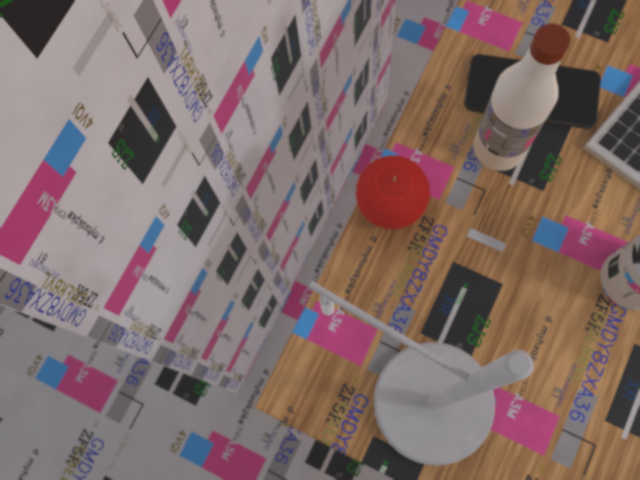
1. Which is nearer to the camera, would you say: the bottle @ (521, 101) or point (620, 143)?
bottle @ (521, 101)
2. Which is nearer to the camera, would you say: point (241, 332) or point (81, 341)?
point (241, 332)
3. Which is nearer to the camera, would you say: point (135, 459) or point (376, 252)?
point (376, 252)
